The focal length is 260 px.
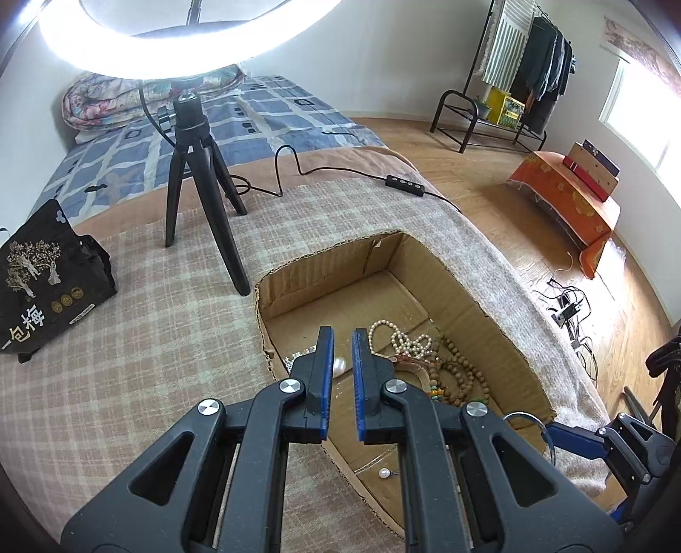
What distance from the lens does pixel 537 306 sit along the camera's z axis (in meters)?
0.308

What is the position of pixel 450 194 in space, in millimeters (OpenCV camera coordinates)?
(512, -348, 1123)

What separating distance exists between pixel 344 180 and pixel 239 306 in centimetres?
27.4

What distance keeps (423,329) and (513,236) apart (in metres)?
1.051

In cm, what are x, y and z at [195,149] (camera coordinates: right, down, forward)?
(-12.7, -10.4, 18.6)

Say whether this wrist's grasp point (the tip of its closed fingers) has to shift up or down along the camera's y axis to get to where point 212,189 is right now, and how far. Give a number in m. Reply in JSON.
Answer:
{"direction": "up", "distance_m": 0.106}

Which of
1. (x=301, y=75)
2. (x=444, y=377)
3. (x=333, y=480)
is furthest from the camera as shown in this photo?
(x=301, y=75)

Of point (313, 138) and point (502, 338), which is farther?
point (313, 138)

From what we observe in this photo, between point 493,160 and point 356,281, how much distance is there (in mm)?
1934

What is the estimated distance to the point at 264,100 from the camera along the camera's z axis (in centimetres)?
76.9

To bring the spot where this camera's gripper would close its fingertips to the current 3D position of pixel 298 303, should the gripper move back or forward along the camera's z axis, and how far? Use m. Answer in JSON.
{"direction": "forward", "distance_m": 0.121}

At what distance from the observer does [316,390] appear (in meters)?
0.078

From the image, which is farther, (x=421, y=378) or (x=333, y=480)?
(x=421, y=378)

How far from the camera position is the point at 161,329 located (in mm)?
218

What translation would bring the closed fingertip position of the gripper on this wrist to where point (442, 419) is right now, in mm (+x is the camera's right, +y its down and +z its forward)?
(31, 11, -65)

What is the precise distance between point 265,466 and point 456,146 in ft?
6.529

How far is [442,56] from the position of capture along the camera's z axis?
1.384 metres

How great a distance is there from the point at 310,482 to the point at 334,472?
0.069 ft

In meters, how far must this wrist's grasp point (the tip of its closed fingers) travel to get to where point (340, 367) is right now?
0.105

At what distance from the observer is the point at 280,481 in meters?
0.046

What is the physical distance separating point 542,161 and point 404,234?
1492 millimetres

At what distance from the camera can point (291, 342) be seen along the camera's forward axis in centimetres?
22.9

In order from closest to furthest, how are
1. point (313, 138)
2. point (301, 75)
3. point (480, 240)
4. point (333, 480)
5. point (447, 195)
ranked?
point (333, 480) < point (480, 240) < point (313, 138) < point (447, 195) < point (301, 75)

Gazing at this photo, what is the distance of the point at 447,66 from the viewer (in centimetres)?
146.9

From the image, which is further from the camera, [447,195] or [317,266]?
[447,195]

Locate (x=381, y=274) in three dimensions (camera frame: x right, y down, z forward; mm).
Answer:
(46, 6, 297)

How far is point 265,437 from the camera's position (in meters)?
0.055
